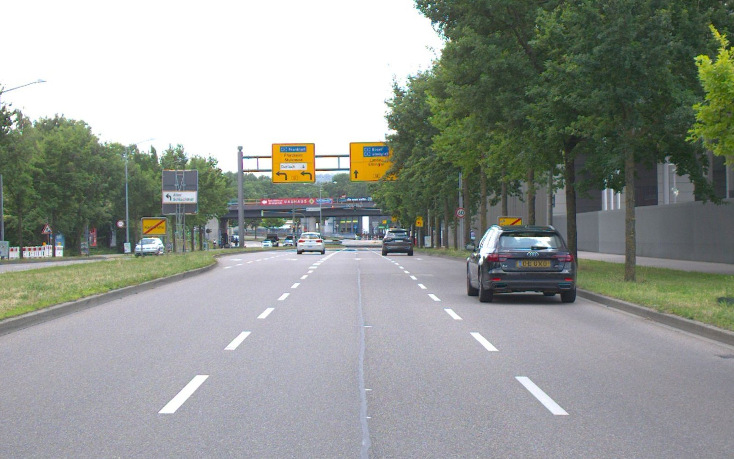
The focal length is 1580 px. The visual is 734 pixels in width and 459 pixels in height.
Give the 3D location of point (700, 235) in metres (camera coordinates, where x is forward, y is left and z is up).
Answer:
(60.90, -12.88, -0.21)

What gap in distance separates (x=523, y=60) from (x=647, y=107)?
7520 mm

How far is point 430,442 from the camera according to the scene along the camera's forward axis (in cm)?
1072

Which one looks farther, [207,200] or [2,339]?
[207,200]

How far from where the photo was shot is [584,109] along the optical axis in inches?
1608

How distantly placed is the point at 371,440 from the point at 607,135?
30.9 meters

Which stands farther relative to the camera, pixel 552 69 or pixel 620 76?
pixel 552 69

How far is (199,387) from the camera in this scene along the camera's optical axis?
45.8 feet

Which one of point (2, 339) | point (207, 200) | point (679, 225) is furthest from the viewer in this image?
point (207, 200)

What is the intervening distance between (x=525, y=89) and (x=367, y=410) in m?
30.6

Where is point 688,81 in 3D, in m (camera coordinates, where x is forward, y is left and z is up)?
(34.70, -7.08, 3.24)

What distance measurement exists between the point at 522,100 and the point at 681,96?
762 centimetres

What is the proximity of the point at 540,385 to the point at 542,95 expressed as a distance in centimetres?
2954

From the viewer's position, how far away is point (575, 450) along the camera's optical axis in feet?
33.8

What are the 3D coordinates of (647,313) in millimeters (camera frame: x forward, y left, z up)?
(25629, -4556, -1354)

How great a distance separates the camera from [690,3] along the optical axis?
35508 millimetres

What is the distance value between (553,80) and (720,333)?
22196 mm

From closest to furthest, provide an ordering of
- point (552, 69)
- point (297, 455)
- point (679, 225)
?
point (297, 455), point (552, 69), point (679, 225)

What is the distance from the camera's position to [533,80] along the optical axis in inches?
1667

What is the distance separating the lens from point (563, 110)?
4101 centimetres

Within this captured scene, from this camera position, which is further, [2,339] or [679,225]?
[679,225]

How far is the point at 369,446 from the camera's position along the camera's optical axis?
34.1 ft

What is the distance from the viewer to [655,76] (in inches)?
1356
